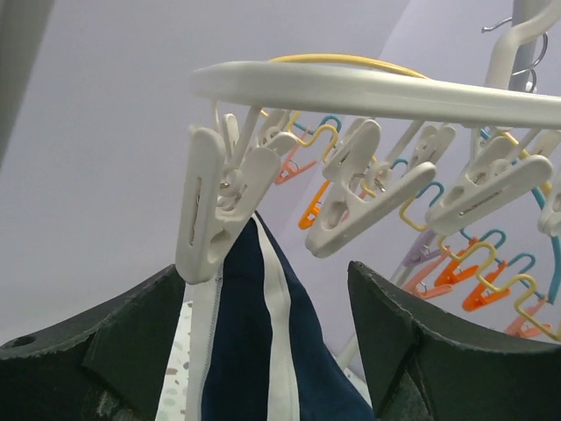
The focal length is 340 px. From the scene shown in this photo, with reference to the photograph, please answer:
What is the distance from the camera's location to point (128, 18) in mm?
328

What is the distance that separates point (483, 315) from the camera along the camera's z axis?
630mm

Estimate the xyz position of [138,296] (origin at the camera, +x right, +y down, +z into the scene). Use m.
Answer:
(-0.046, 0.025, 0.104)

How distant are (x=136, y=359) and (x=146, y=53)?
1.156ft

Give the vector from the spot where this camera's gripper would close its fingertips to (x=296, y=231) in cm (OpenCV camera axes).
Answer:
(3.4, 2.1, 68.2)

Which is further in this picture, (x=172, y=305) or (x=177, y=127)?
(x=177, y=127)

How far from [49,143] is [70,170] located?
0.04m

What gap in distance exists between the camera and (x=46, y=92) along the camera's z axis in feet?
1.01

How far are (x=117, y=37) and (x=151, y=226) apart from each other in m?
0.26

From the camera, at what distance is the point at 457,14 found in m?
0.66

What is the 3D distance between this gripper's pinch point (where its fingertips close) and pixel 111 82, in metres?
0.31

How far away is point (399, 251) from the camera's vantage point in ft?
2.33

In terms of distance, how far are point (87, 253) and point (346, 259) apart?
0.52 meters

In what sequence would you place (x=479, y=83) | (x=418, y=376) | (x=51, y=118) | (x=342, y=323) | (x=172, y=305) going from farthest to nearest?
(x=342, y=323), (x=479, y=83), (x=51, y=118), (x=172, y=305), (x=418, y=376)

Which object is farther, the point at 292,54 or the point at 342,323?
the point at 342,323

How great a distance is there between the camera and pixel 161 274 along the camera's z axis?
13.0 centimetres

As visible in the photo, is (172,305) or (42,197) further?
(42,197)

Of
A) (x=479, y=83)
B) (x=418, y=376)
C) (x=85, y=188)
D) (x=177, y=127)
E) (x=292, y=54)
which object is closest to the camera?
(x=418, y=376)

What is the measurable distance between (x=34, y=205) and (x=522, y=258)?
73.4 centimetres

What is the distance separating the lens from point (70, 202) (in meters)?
0.38

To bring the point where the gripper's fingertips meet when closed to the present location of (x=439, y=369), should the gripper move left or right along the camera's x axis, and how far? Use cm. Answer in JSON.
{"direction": "right", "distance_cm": 3.8}

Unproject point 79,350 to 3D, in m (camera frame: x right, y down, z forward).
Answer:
(-0.043, 0.029, 0.070)

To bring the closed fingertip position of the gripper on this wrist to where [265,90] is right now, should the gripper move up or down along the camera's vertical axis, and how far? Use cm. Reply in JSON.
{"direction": "up", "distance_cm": 5.9}

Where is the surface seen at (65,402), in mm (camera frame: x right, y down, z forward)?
(-43, 37, 66)

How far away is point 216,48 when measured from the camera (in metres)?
0.42

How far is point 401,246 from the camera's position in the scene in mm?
708

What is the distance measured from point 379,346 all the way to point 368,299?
0.055 ft
